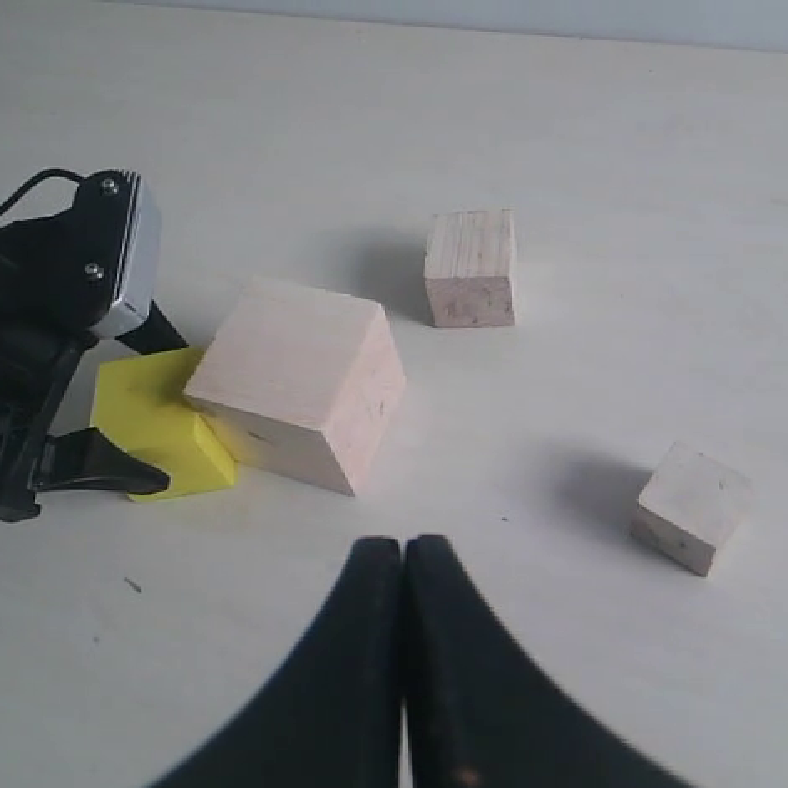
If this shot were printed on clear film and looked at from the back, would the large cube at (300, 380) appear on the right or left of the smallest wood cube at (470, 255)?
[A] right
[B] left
A
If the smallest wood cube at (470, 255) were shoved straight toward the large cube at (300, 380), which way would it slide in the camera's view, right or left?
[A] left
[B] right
A
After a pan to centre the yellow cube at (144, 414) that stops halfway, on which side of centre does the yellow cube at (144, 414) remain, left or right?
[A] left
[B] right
A
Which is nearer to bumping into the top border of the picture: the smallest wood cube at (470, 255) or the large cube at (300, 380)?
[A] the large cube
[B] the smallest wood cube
B
